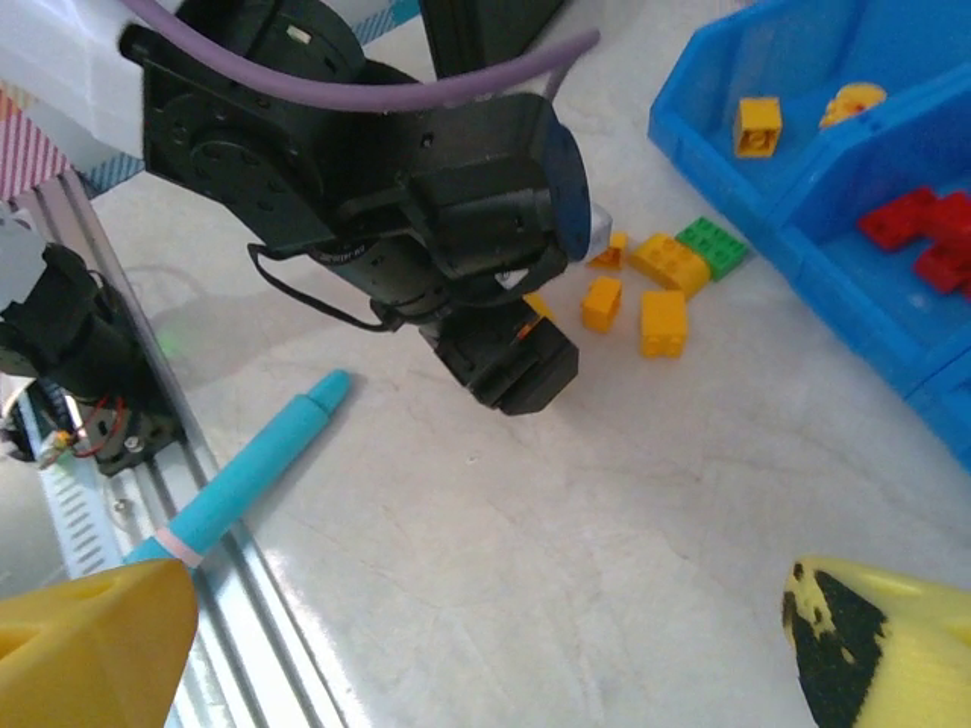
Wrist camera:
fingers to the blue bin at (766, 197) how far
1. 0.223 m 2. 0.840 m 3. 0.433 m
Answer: 3
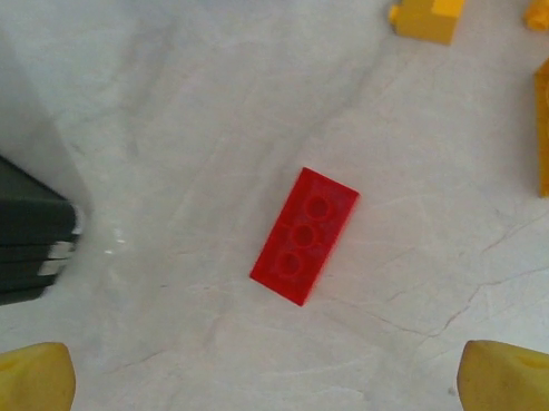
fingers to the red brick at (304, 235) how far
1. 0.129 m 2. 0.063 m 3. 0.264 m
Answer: 1
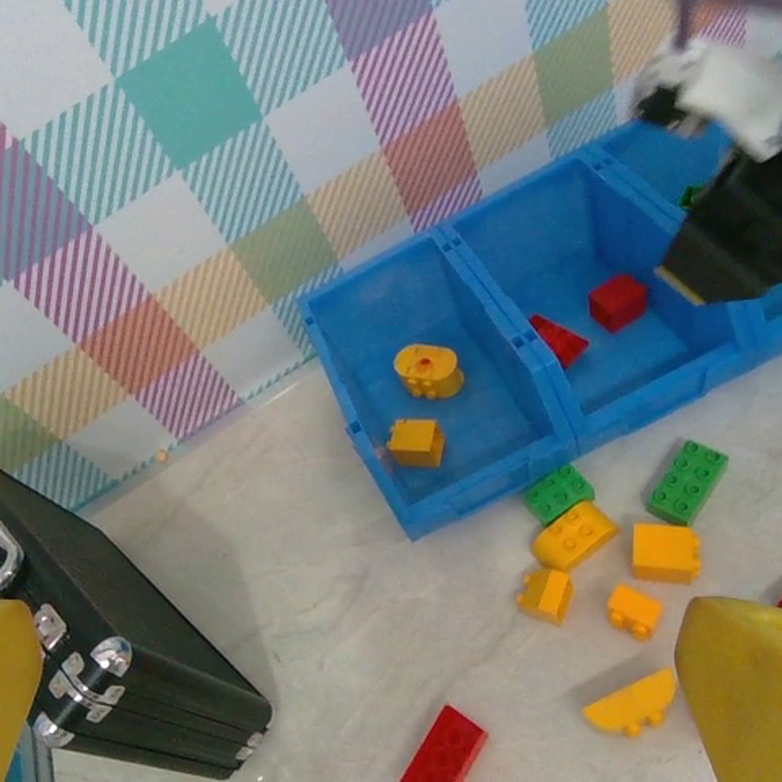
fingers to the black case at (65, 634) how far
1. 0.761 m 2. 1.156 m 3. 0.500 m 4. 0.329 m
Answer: 4
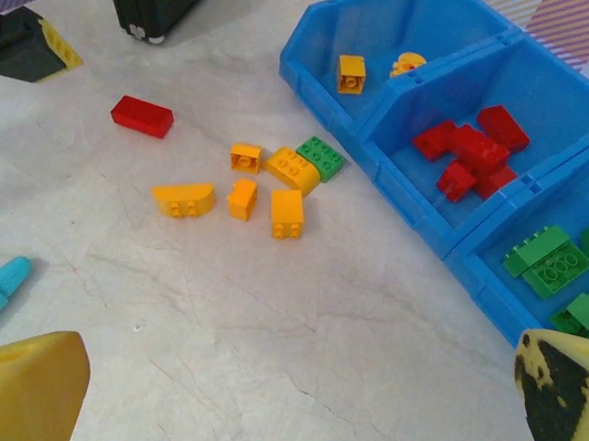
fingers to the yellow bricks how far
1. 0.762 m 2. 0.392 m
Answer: 2
